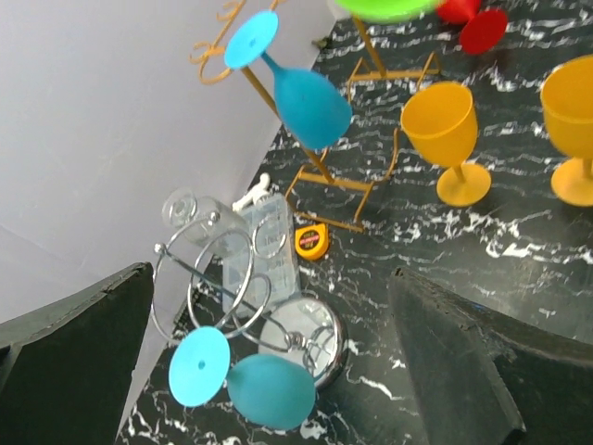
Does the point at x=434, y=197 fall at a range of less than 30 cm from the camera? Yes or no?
No
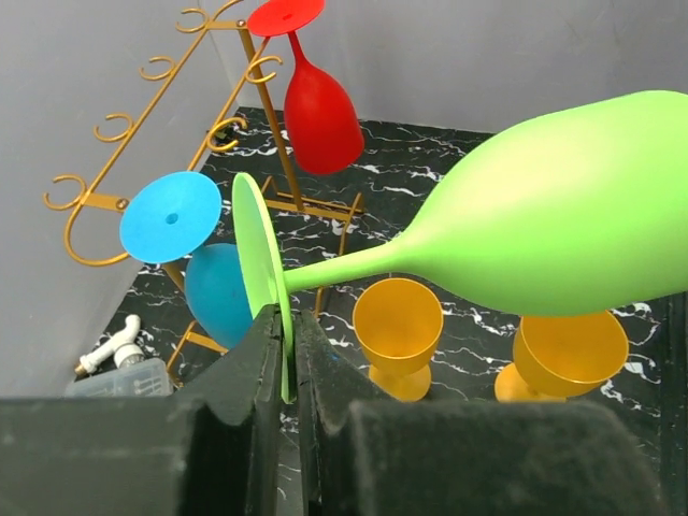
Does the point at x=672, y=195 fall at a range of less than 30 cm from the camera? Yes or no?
Yes
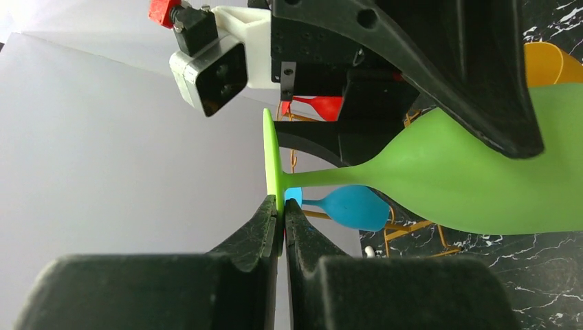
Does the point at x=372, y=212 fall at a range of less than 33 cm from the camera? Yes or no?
No
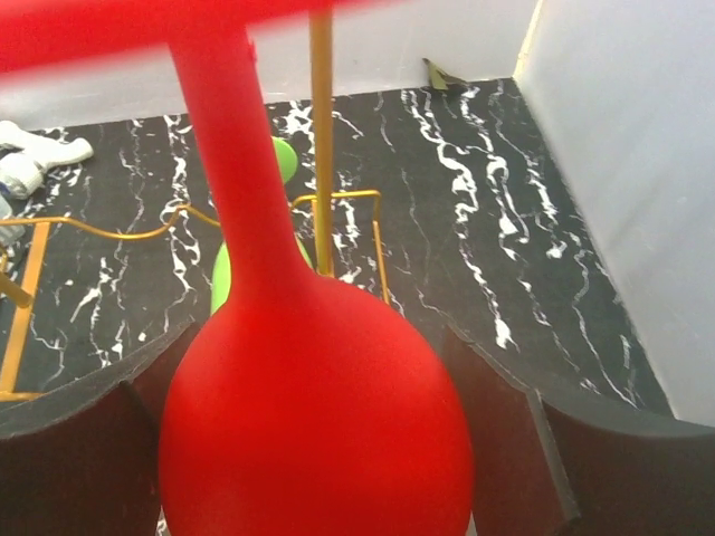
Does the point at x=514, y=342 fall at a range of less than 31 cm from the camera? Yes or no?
No
